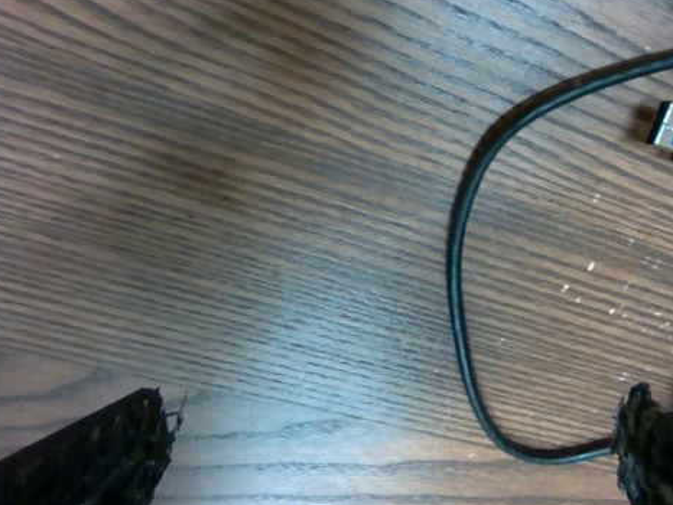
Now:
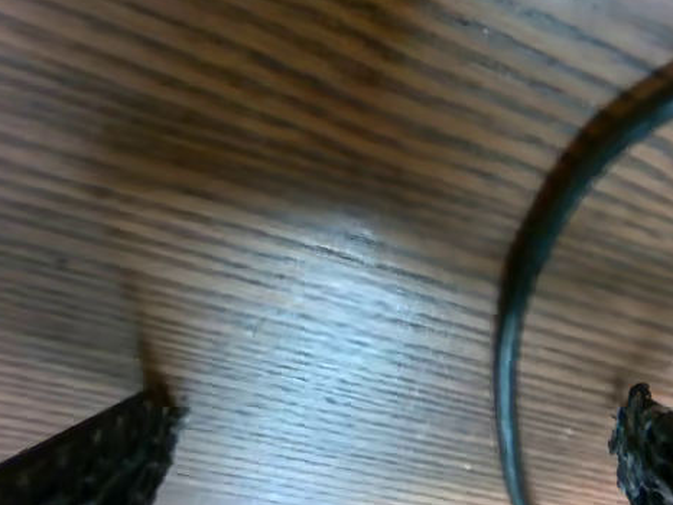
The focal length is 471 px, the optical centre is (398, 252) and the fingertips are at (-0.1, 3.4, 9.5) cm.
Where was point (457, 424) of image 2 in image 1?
[427, 334]
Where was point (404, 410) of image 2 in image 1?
[392, 323]
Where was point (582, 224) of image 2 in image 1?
[490, 190]
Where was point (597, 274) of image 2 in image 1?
[504, 222]
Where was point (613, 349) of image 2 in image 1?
[521, 274]
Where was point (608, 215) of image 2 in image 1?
[504, 185]
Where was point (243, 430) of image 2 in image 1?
[286, 341]
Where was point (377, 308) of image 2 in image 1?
[374, 246]
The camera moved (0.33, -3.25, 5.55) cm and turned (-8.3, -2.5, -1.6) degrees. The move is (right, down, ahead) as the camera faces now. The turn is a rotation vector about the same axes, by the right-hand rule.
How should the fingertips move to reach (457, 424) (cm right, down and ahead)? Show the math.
Same point in image 1: (427, 334)
Lens distortion: small
With the camera's turn undone = (427, 334) rotated by (8.3, 2.5, 1.6) degrees = (446, 266)
Parallax in y = 266 - 424 = -158 px
Pixels from centre = 266 - 252 = 14 px
Depth = (focal length * move down - pixels from centre * move ahead) / parallax = (471 * (-3.25) - 14 * 5.55) / (-158) = (-1530.75 - 77.7) / (-158) = -1608.45 / (-158) = 10.2 cm
Right of the camera = (x - centre x) * depth / focal length = (457 - 398) * 10.2 / 471 = 1.3 cm
Down from the camera = (y - centre y) * depth / focal length = (424 - 252) * 10.2 / 471 = 3.7 cm
Offset = (right, down, depth) - fingertips = (1.3, 3.7, 10.2) - (-0.1, 3.4, 9.5) = (1.4, 0.3, 0.7) cm
Would closing now pinch that exact spot? yes
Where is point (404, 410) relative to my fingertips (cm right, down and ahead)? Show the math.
Same point in image 1: (392, 323)
Lens distortion: small
With the camera's turn undone = (392, 323) rotated by (8.3, 2.5, 1.6) degrees = (412, 254)
Parallax in y = 254 - 410 = -156 px
Pixels from centre = 254 - 252 = 2 px
Depth = (focal length * move down - pixels from centre * move ahead) / parallax = (471 * (-3.25) - 2 * 5.55) / (-156) = (-1530.75 - 11.1) / (-156) = -1541.85 / (-156) = 9.9 cm
Right of the camera = (x - centre x) * depth / focal length = (404 - 398) * 9.9 / 471 = 0.1 cm
Down from the camera = (y - centre y) * depth / focal length = (410 - 252) * 9.9 / 471 = 3.3 cm
Offset = (right, down, depth) - fingertips = (0.1, 3.3, 9.9) - (-0.1, 3.4, 9.5) = (0.2, -0.1, 0.4) cm
Would closing now pinch that exact spot? yes
